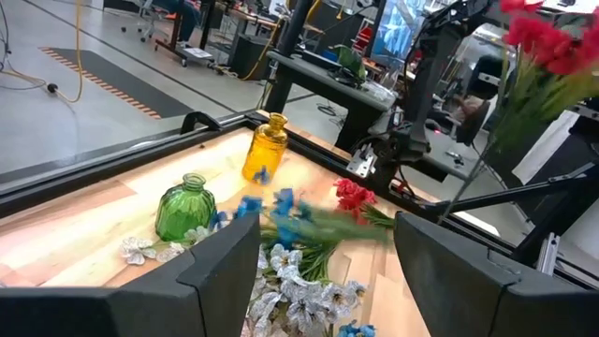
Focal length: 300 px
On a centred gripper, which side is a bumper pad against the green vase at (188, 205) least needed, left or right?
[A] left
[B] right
B
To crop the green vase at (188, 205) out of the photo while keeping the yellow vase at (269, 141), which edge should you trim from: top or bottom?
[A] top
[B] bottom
B
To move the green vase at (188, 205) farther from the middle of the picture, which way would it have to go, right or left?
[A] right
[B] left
B
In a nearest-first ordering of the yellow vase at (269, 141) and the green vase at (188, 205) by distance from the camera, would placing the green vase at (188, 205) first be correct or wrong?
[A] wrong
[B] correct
B
